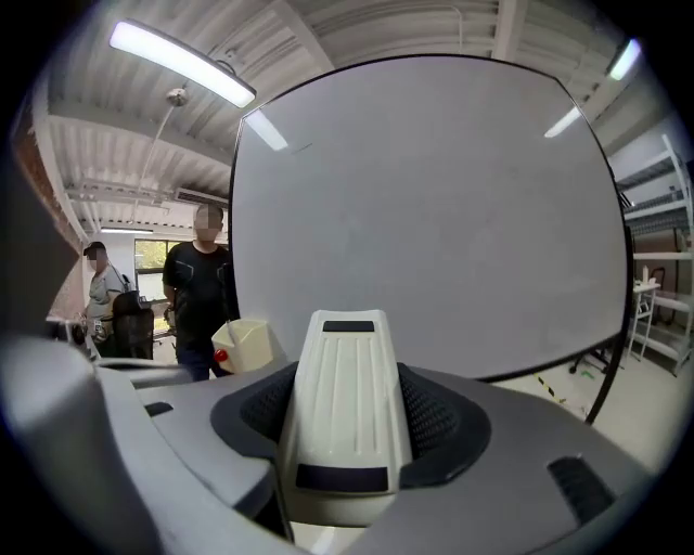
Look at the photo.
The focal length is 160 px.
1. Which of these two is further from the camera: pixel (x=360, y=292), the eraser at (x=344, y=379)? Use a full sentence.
Looking at pixel (x=360, y=292) and the eraser at (x=344, y=379), the one further back is pixel (x=360, y=292).
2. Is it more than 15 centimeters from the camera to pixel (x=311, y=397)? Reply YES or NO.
NO.
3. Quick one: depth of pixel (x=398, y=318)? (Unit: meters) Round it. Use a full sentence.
The distance from the camera to pixel (x=398, y=318) is 0.29 meters.
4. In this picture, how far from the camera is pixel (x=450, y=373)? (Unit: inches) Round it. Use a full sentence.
From where the picture was taken, pixel (x=450, y=373) is about 10 inches away.
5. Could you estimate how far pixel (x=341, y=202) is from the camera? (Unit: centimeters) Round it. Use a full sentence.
The z-distance from the camera to pixel (x=341, y=202) is 31 centimeters.
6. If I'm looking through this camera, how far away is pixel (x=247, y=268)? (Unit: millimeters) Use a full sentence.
The range from the camera to pixel (x=247, y=268) is 408 millimeters.
